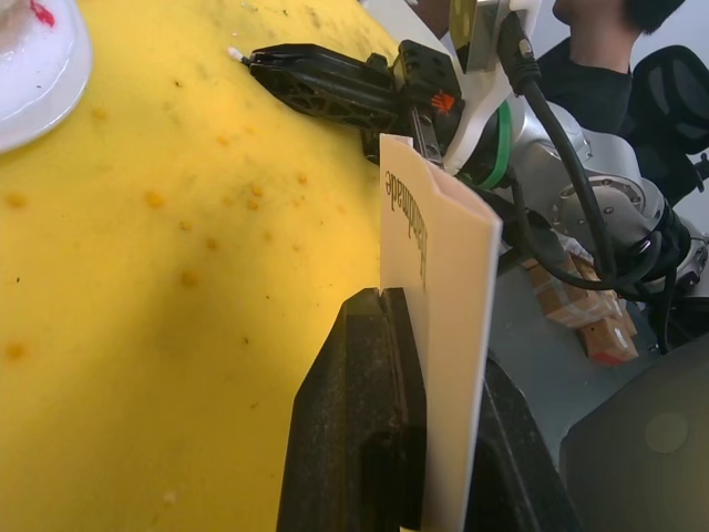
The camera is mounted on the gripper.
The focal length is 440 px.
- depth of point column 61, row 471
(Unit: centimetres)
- Around 9.3 cm.
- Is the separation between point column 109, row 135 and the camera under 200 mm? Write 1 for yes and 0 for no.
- 1
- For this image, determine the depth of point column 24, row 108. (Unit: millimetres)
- Around 116 mm.
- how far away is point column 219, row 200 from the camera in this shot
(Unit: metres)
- Around 0.162 m.
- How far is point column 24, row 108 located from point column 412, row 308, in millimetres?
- Around 118 mm.
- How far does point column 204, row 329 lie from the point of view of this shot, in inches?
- Around 5.2 in.
